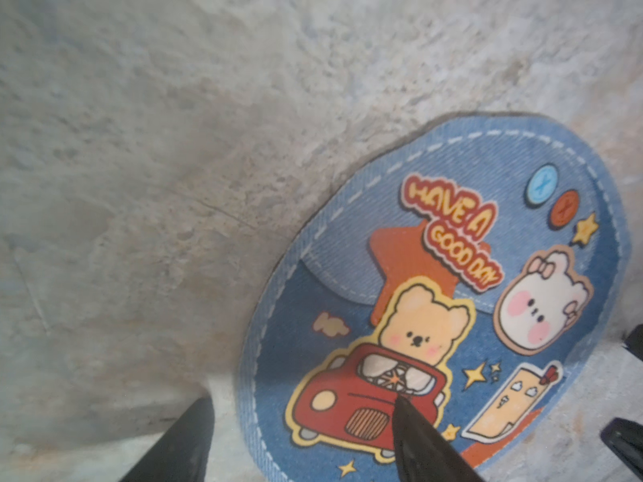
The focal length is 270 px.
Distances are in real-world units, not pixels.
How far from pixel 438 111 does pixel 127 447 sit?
142 millimetres

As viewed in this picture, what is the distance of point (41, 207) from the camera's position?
2.33 inches

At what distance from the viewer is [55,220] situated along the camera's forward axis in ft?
0.20

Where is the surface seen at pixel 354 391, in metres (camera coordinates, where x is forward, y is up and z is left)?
(0.108, -0.057, -0.013)

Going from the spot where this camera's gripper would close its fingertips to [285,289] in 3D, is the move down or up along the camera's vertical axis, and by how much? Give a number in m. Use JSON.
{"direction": "up", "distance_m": 0.038}

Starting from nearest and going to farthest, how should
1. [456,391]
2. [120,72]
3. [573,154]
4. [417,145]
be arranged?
[120,72] → [417,145] → [573,154] → [456,391]

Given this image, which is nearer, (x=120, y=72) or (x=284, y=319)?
(x=120, y=72)

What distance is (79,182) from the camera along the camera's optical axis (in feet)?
0.20

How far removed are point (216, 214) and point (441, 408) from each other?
131 mm

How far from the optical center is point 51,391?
0.07 meters

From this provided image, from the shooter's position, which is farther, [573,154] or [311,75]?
[573,154]

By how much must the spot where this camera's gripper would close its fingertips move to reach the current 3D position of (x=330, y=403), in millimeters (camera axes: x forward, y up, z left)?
(13, -8, -9)

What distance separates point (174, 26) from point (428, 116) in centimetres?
6.7

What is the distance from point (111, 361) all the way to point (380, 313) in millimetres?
87

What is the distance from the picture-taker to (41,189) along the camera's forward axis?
0.06 meters

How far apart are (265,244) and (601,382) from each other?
0.731 ft

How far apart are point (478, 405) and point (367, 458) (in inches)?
2.41

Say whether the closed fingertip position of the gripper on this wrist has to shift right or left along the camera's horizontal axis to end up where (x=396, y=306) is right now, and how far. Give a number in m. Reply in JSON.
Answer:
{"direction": "right", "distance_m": 0.033}

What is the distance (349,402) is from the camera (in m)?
0.11

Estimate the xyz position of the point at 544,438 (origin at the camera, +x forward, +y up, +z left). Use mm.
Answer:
(175, -117, -140)

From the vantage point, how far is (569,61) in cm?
9.0

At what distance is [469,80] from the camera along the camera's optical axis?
0.08m

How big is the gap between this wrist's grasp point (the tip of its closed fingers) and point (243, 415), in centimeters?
2.5

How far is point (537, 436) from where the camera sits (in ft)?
0.56

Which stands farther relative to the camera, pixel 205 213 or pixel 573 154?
pixel 573 154

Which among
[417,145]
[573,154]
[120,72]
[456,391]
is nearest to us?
[120,72]

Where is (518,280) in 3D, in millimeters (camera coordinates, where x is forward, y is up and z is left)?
(115, -15, -81)
